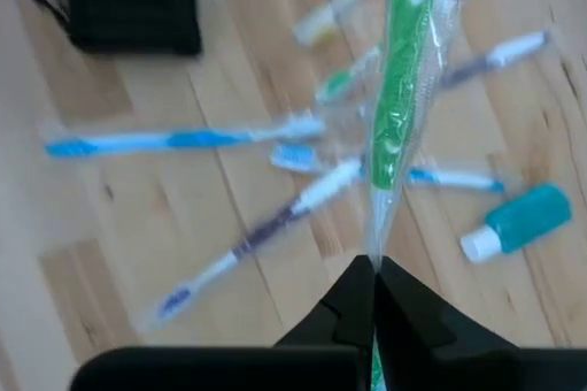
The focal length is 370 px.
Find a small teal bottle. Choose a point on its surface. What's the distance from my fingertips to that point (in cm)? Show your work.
Where the fingertips would meet: pixel (373, 271), depth ≈ 10.9 cm
Small teal bottle: pixel (535, 213), depth ≈ 28.9 cm
Forward = object depth − fingertip depth = 28.9 − 10.9 = 18.0 cm
Right of the fingertips ≈ 14.4 cm
Down from the fingertips ≈ -1.4 cm
Straight-line distance = √(forward² + right² + down²) = √(18.0² + 14.4² + (-1.4)²) = 23.1 cm
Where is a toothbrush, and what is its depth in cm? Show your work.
Location: (329, 186)
Edge pixels: (148, 322), (360, 162)
Apparent size = √((360 − 148)² + (322 − 162)²) = 266 px
Physical size ≈ 18.7 cm
Distance from the camera = focal length × physical size ÷ apparent size = 370 × 18.7 ÷ 266 = 26.0 cm
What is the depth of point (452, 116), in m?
0.300
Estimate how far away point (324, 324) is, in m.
0.065
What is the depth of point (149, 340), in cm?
25.4
